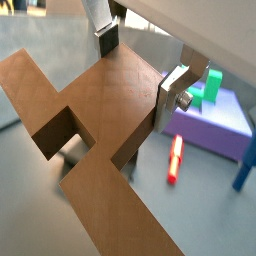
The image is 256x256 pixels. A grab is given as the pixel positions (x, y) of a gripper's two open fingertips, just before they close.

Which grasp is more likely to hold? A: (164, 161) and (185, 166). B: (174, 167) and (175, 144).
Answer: A

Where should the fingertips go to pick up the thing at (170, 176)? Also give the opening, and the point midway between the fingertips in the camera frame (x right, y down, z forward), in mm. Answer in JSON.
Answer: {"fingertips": [[163, 157], [185, 165]], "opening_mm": 43, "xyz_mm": [97, 50, 309]}

